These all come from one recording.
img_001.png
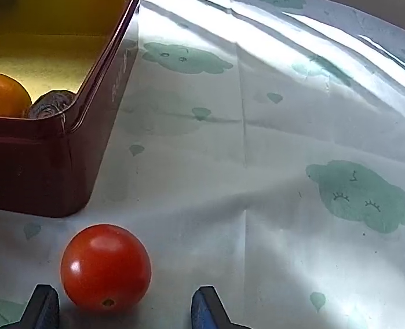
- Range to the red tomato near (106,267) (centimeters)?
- 10.3 centimetres
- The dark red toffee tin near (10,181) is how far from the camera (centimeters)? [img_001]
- 12.6 centimetres
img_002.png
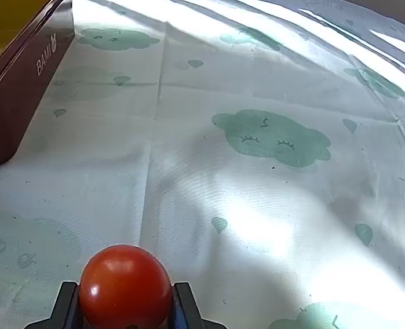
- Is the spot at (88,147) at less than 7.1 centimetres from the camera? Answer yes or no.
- no
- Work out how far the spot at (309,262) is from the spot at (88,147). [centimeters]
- 12.0 centimetres
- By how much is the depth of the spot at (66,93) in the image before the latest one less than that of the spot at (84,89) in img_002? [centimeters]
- 6.4 centimetres
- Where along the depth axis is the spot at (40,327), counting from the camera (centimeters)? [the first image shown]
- 8.4 centimetres
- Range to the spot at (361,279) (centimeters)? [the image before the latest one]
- 14.6 centimetres
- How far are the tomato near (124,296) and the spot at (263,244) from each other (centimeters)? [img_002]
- 7.3 centimetres
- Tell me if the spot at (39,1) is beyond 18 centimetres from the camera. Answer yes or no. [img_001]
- yes
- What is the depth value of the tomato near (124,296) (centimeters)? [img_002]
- 9.7 centimetres
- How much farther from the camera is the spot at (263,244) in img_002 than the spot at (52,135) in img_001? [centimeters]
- 3.6 centimetres
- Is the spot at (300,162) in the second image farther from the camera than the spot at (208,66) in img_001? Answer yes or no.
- no
